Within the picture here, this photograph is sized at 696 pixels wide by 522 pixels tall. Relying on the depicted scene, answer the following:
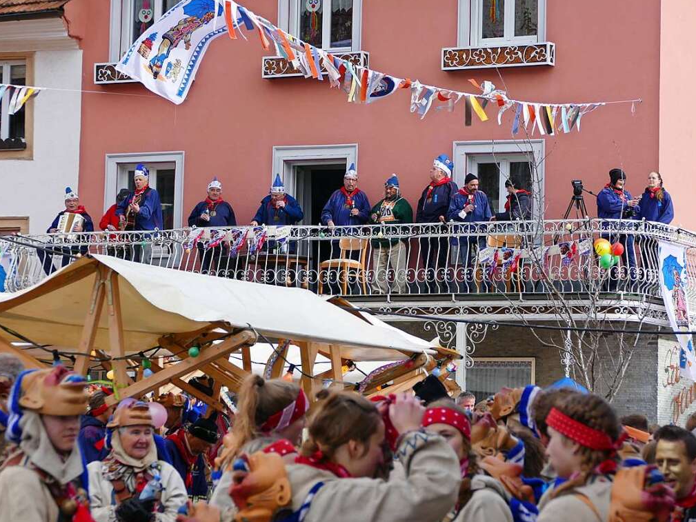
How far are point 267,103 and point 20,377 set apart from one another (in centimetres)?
1721

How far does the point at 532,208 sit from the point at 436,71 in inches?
113

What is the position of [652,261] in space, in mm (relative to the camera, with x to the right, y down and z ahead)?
(4301, 10, 18777)

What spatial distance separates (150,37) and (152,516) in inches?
373

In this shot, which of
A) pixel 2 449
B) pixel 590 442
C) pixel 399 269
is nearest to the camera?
pixel 590 442

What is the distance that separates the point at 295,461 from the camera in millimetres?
4825

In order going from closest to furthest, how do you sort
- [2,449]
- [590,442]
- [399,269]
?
[590,442], [2,449], [399,269]

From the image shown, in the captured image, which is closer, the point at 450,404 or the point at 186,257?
the point at 450,404

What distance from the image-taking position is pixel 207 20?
15.5m

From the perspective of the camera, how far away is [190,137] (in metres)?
22.3

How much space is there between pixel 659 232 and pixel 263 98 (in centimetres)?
702

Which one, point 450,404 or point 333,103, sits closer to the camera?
point 450,404

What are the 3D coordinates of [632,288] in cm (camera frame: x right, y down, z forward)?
(392, 38, 1834)

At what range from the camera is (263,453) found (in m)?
4.86

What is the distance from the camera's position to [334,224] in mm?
20359

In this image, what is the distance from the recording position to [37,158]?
22.9 meters

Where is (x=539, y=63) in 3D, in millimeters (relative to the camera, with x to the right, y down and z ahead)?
(2928, -3012, 20277)

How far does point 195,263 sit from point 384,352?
30.8 ft

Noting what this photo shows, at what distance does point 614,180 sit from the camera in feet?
61.4

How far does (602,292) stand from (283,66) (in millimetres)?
6699

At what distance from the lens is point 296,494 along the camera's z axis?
15.4 feet

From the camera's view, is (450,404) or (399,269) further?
(399,269)

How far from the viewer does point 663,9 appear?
66.1 ft
